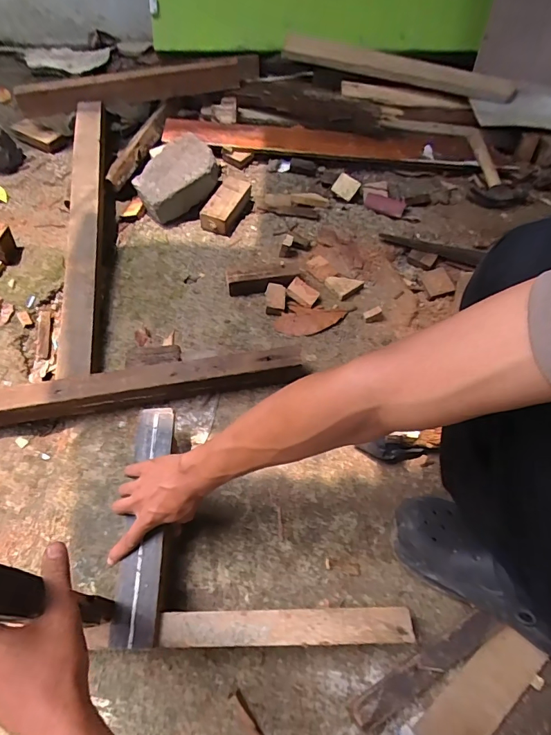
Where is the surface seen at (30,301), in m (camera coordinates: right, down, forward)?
(-0.508, -0.134, 0.838)

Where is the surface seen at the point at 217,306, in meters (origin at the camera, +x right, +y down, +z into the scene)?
(-0.118, -0.120, 0.832)

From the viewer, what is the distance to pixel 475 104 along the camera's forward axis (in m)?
1.252

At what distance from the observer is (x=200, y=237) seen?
0.930 metres

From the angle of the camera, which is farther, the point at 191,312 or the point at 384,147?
the point at 384,147

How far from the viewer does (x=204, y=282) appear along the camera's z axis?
869 mm

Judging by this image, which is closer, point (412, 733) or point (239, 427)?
point (239, 427)

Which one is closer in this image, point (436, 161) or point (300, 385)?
point (300, 385)

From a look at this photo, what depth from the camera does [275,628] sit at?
48.1 centimetres

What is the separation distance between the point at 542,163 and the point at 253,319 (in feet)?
3.185

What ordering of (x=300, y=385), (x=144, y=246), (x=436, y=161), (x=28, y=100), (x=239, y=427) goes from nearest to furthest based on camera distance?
1. (x=300, y=385)
2. (x=239, y=427)
3. (x=144, y=246)
4. (x=28, y=100)
5. (x=436, y=161)

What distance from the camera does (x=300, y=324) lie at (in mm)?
808

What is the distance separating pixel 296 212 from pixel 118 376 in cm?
59.5

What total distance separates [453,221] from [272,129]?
0.512 meters

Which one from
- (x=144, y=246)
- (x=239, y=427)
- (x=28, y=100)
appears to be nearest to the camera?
(x=239, y=427)

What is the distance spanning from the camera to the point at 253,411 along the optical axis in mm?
406

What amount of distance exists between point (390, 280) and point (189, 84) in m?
0.722

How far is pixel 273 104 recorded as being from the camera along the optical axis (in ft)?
3.624

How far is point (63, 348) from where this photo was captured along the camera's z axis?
0.706 metres

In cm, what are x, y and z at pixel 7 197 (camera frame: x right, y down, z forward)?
(-64.1, -40.1, 98.0)

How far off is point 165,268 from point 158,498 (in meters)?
0.543

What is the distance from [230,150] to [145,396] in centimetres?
71.8

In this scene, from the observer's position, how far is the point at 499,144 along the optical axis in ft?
3.839
